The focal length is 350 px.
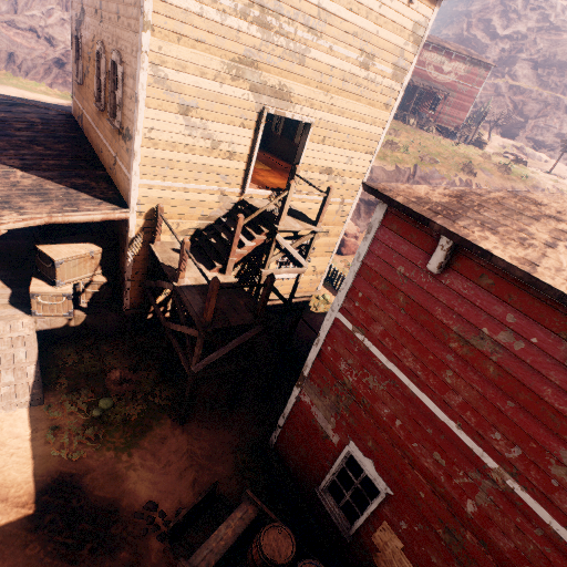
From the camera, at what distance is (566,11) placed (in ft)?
197

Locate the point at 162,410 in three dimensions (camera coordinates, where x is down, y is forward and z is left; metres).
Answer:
(3.42, 9.12, 3.27)

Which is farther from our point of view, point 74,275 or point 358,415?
point 74,275

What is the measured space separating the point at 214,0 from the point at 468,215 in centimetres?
707

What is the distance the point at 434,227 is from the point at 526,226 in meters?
0.98

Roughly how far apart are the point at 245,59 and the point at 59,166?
6.37 m

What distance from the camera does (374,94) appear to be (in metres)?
11.4

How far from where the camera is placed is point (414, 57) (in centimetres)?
1137

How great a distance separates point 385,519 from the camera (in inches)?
218

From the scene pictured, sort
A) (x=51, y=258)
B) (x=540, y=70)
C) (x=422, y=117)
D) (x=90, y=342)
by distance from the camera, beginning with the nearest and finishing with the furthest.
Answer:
(x=51, y=258) < (x=90, y=342) < (x=422, y=117) < (x=540, y=70)

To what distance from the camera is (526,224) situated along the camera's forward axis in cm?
435

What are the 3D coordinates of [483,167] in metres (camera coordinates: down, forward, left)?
(-9.49, 31.26, -16.53)

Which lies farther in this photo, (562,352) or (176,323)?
(176,323)

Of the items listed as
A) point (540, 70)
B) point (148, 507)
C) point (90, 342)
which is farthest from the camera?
point (540, 70)

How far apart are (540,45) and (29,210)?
7654 cm

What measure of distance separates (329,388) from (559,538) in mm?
3471

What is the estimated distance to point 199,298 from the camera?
26.8 feet

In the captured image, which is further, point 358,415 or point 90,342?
point 90,342

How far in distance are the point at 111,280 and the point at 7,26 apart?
47.2 meters

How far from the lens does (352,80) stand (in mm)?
10634

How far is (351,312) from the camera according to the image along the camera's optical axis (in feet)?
19.4

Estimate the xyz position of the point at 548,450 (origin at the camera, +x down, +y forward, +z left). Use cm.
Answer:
(177, 380, -278)

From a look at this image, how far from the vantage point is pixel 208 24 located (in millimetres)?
7910
